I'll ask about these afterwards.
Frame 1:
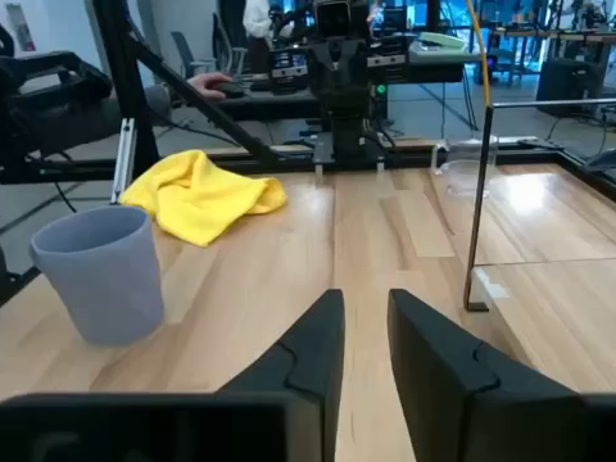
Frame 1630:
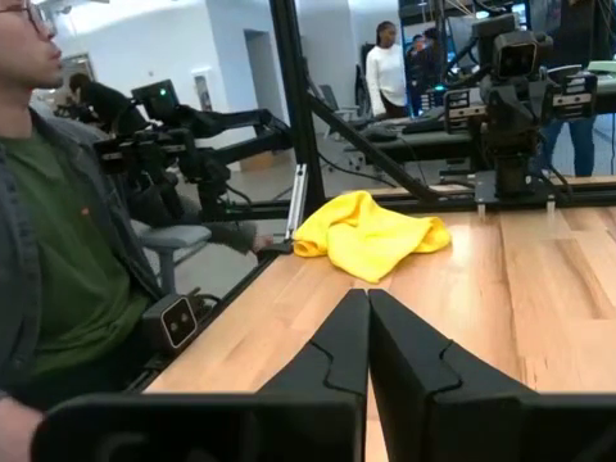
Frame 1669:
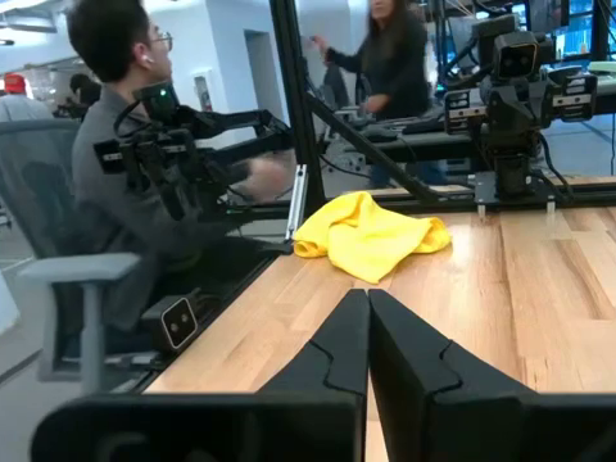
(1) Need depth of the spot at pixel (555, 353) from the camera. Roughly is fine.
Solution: Around 14 in.
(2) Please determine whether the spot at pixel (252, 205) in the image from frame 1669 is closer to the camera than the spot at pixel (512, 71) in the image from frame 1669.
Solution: no
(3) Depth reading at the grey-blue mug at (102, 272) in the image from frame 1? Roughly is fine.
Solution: Its depth is about 13 in.
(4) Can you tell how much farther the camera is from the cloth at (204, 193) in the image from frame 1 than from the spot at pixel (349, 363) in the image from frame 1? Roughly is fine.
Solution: Just about 12 in.
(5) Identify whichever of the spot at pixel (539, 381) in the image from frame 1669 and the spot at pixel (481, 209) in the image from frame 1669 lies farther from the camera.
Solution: The spot at pixel (481, 209) in the image from frame 1669, it's more distant.
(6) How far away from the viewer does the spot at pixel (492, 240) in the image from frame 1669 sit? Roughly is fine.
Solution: About 24 in.
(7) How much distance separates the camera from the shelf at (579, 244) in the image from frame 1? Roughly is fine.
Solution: 19 in, roughly.
